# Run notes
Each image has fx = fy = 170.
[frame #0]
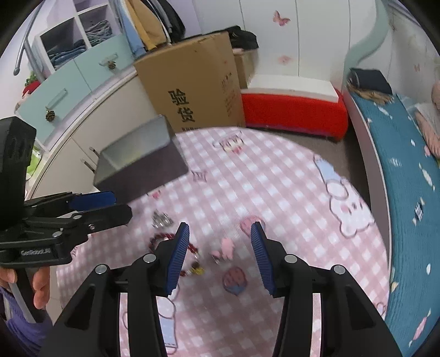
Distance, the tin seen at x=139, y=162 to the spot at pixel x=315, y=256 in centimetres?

around 24.8 centimetres

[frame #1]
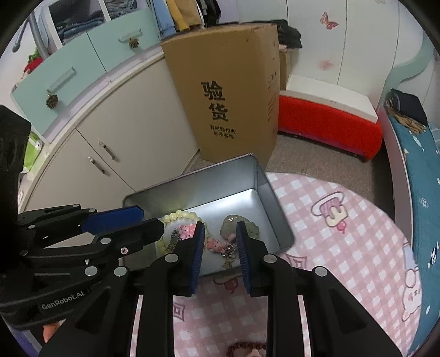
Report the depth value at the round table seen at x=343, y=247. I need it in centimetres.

around 14.9 centimetres

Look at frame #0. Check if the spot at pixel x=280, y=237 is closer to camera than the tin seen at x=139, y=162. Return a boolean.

true

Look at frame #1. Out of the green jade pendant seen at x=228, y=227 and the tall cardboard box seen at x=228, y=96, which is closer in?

the green jade pendant

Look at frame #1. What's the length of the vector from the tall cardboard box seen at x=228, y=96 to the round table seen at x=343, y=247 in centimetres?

around 69.4 centimetres

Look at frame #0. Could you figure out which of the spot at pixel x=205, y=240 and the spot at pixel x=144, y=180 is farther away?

the spot at pixel x=144, y=180

